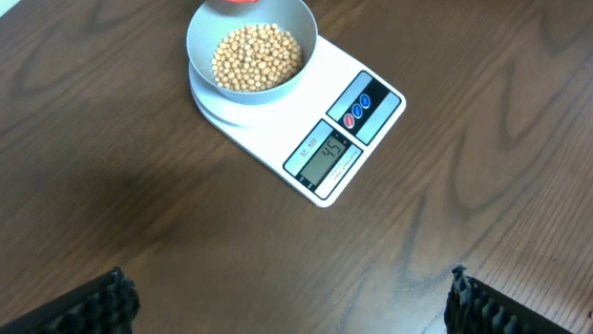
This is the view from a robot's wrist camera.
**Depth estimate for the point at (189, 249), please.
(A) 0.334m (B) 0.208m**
A

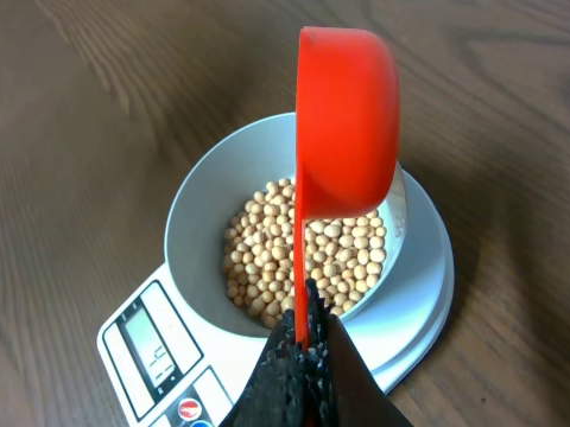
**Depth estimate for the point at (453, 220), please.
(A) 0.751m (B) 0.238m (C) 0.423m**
B

